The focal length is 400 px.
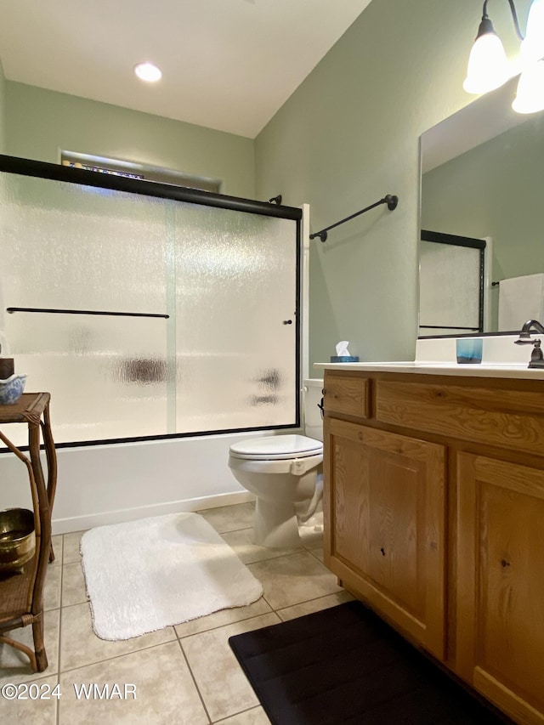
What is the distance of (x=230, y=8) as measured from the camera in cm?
200

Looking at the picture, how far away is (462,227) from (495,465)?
1.03 meters

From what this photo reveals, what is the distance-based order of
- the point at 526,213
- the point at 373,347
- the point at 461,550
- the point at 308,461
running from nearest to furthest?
the point at 461,550
the point at 526,213
the point at 308,461
the point at 373,347

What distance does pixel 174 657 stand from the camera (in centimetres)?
114

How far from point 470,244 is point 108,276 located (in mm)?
1714

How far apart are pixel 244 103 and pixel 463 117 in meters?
1.76

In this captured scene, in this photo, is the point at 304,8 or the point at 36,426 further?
the point at 304,8

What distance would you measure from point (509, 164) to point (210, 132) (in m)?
2.36

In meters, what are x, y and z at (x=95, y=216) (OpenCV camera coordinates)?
(-0.91, -0.75, 2.05)

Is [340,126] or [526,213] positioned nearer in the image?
[526,213]

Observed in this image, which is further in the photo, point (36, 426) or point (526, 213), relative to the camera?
point (526, 213)

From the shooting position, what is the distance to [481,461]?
0.88 meters

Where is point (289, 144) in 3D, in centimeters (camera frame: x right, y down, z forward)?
(12, -146, 267)

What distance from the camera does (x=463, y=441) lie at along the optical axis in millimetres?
919

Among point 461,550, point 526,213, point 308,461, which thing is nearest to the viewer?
point 461,550

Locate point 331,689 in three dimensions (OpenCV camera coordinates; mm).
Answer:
(154, 842, 1024)

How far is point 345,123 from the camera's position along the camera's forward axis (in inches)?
83.9

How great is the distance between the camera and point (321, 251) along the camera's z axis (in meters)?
2.38

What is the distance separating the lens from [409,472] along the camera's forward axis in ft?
3.48

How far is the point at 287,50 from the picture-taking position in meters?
2.25

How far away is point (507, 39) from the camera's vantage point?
1.33 meters

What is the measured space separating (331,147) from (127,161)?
146 centimetres

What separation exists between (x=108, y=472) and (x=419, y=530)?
1.55 m
